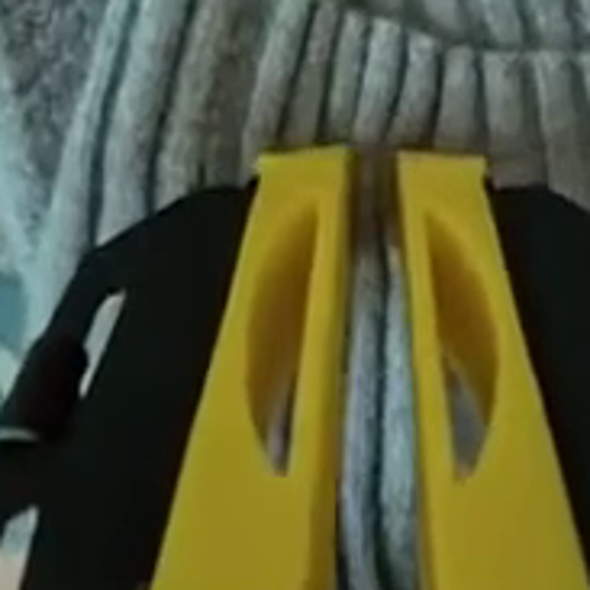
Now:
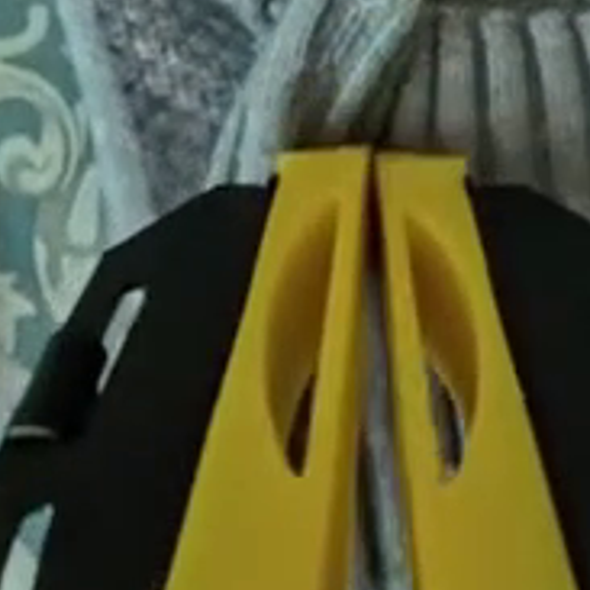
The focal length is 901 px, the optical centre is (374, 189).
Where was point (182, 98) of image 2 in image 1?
out of view
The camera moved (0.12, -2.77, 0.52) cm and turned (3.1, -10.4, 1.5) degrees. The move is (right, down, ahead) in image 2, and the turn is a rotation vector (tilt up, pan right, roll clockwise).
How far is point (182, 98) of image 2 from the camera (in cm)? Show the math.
Same point in image 1: out of view, so can't triangulate
Depth ≈ 19.6 cm
